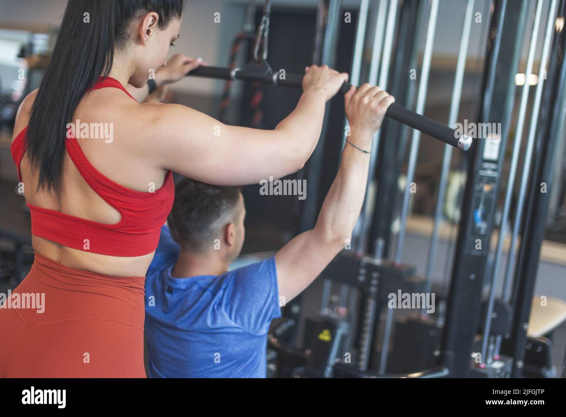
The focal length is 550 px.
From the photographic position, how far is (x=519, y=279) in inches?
74.4

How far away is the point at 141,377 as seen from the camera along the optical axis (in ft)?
3.34

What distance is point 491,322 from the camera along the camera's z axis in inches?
71.6

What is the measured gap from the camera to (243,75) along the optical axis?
1407 millimetres

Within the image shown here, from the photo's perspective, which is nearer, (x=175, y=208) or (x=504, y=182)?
(x=175, y=208)

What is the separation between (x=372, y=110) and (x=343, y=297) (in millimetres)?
1364

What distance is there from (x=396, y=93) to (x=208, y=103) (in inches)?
174

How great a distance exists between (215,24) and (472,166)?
17.4ft

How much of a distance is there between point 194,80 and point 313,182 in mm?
4785

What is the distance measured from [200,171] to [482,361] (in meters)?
1.31

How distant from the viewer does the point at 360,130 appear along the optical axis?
1.17 meters

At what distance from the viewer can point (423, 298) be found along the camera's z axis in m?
2.14

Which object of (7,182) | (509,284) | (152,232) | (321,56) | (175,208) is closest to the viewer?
(152,232)

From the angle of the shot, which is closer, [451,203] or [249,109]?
[451,203]

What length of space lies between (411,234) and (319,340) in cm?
324

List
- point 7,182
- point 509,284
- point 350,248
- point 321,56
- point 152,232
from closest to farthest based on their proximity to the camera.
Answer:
point 152,232 < point 321,56 < point 350,248 < point 509,284 < point 7,182

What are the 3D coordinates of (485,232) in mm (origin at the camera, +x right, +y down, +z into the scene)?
(582, 70, 1585)

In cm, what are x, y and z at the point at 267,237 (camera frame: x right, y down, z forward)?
(-18, 33, 632)

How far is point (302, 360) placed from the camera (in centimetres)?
195

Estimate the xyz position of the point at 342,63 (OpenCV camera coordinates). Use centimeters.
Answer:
(66, -161, 612)

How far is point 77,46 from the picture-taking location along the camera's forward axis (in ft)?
3.17

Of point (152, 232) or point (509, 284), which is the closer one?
point (152, 232)
